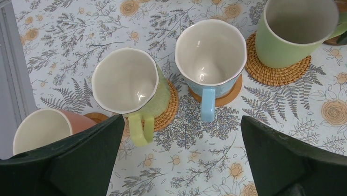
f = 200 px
distance camera to the blue cup near 209,57 (centimetres) = 31
distance camera to the woven coaster near 277,72 (centimetres) = 31
distance camera to the surface at 312,35 (centimetres) = 25
distance camera to the light green cup near 125,81 (centimetres) = 30
distance camera to the metal rail near 6,51 (centimetres) = 47
distance camera to the surface at 236,90 (centimetres) = 32
the pink cup near 41,128 depth value (centimetres) = 28
more distant: the surface at 303,99 or the surface at 39,67 = surface at 39,67
